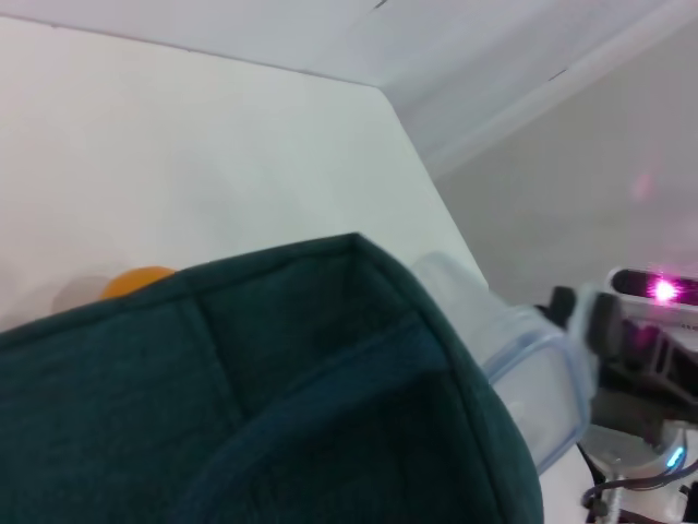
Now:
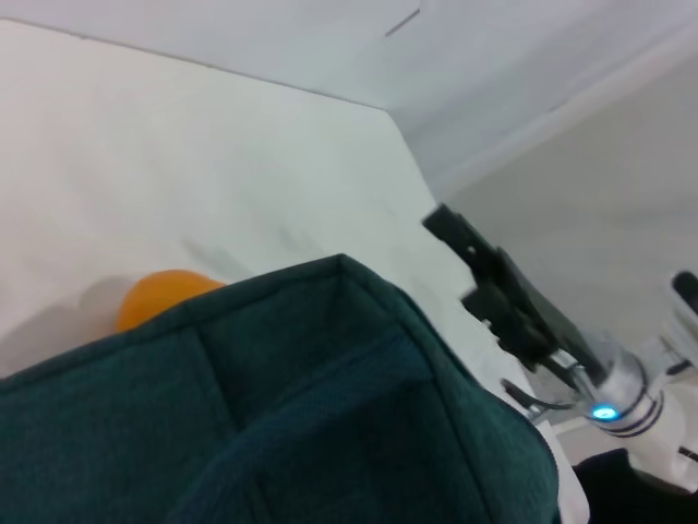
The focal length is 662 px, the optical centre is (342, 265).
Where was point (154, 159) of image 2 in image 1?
[135, 150]
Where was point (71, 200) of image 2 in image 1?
[47, 196]
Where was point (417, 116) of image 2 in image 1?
[411, 92]
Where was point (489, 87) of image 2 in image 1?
[484, 60]
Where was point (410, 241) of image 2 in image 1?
[407, 221]
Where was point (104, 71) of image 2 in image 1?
[79, 60]
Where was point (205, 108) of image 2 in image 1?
[188, 94]
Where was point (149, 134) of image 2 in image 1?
[129, 124]
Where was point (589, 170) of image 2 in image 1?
[591, 140]
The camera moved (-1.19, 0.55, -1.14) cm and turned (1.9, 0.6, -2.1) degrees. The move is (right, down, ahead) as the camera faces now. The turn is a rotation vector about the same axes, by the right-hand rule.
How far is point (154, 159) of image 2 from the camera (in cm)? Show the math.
Match in image 1: (135, 150)
Lens distortion: small
Without the rotation = (135, 150) rotated by (-1.9, -0.6, 2.1) degrees = (132, 165)
Parallax in x = 132 − 154 = -22 px
Pixels from centre = 132 − 342 = -210 px
Depth = (focal length × move right − pixels from centre × move ahead) ÷ parallax = (662 × (-1.19) − (-210) × (-1.14)) ÷ (-22) = (-787.78 − 239.4) ÷ (-22) = -1027.18 ÷ (-22) = 46.7 cm
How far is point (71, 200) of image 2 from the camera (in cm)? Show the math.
Match in image 1: (47, 196)
Lens distortion: small
Without the rotation = (47, 196) rotated by (-1.9, -0.6, 2.1) degrees = (42, 207)
Parallax in x = 42 − 71 = -29 px
Pixels from centre = 42 − 342 = -300 px
Depth = (focal length × move right − pixels from centre × move ahead) ÷ parallax = (662 × (-1.19) − (-300) × (-1.14)) ÷ (-29) = (-787.78 − 342) ÷ (-29) = -1129.78 ÷ (-29) = 39.0 cm
